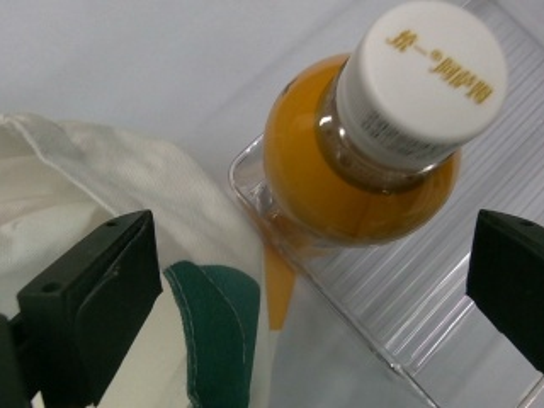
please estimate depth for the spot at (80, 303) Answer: Roughly 6.3 centimeters from the viewpoint.
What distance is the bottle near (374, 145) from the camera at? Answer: It's about 7.4 centimeters away.
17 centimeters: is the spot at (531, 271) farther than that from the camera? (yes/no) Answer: no
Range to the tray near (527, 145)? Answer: Roughly 25.0 centimeters from the viewpoint.
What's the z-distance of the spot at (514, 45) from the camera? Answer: About 26.3 centimeters.
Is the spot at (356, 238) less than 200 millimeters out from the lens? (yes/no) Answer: yes
